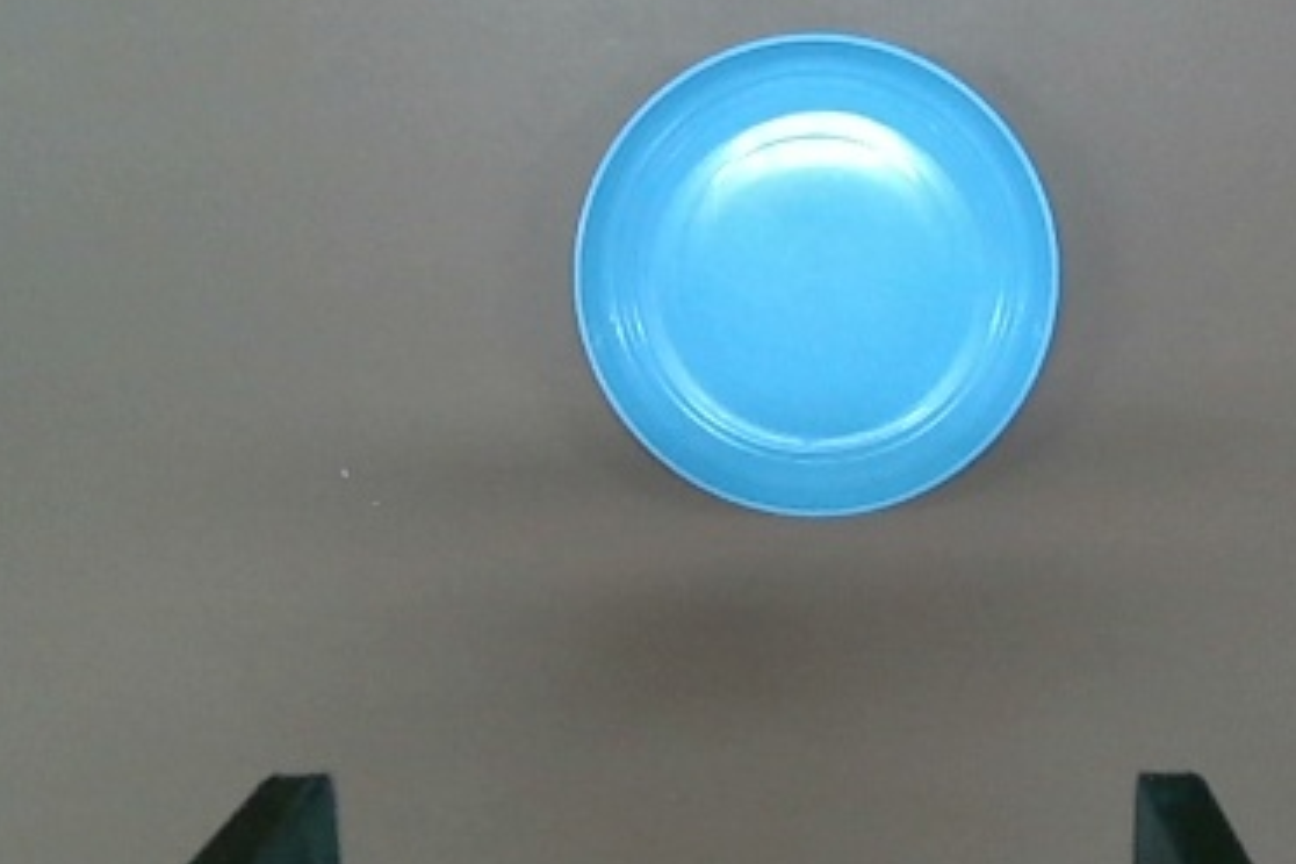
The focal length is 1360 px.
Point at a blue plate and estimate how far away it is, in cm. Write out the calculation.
Pixel: (820, 276)
Edge pixels: (576, 275), (1057, 275)
Apparent size = 1057 - 576 = 481 px
Physical size ≈ 19.7 cm
Distance from the camera = focal length · physical size / apparent size = 1360 · 19.7 / 481 = 55.7 cm
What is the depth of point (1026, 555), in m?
0.59
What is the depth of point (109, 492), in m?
0.58
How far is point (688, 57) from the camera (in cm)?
56.7
